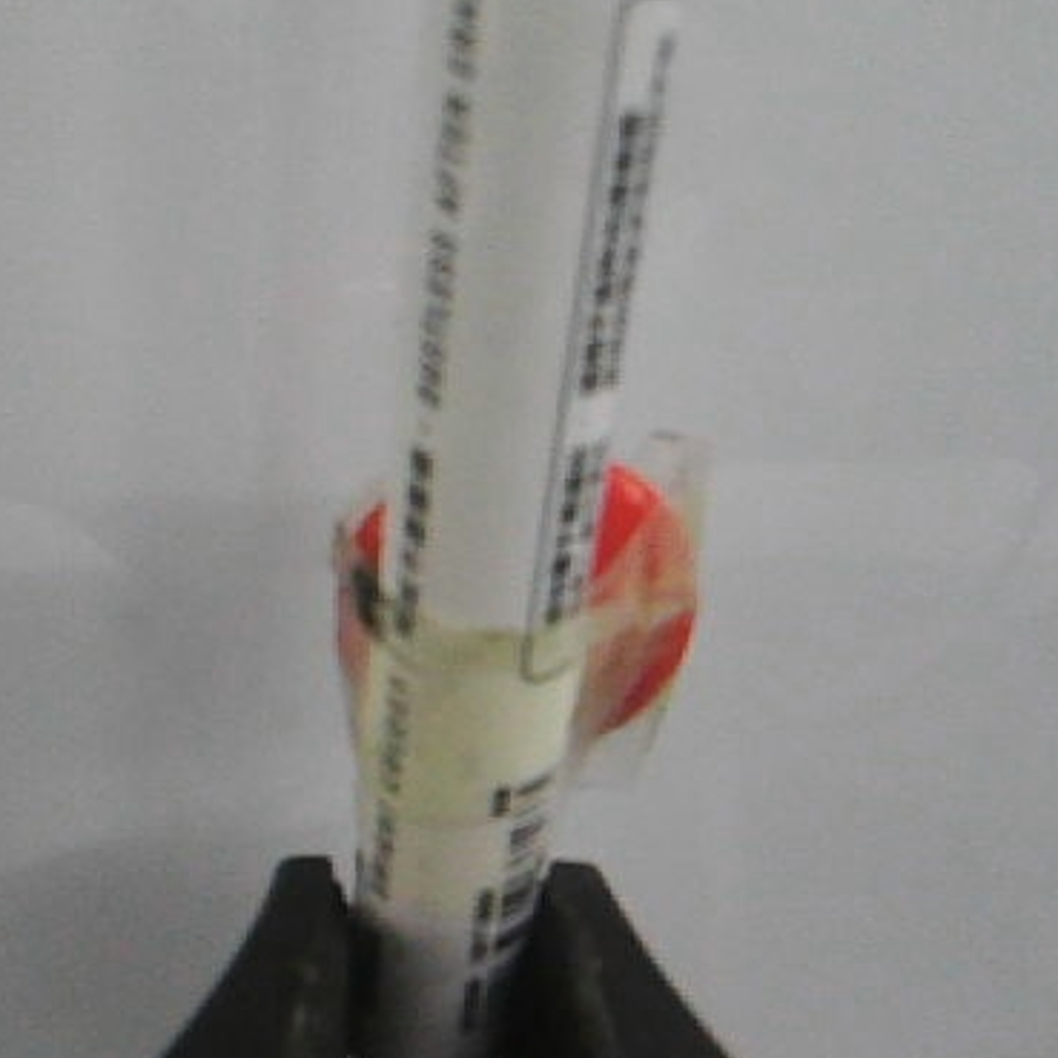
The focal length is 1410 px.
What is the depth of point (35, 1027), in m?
0.166
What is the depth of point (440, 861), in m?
0.101
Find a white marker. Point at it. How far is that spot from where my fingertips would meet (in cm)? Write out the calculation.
Where the fingertips would meet: pixel (437, 963), depth: about 11.6 cm
White marker: pixel (560, 30), depth: about 7.7 cm
Forward = object depth - fingertip depth = 7.7 - 11.6 = -3.9 cm
Right of the fingertips: about 0.7 cm
Down from the fingertips: about -6.2 cm
Total distance = sqrt(forward^2 + right^2 + down^2) = sqrt((-3.9)^2 + 0.7^2 + (-6.2)^2) = 7.4 cm
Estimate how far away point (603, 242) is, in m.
0.082
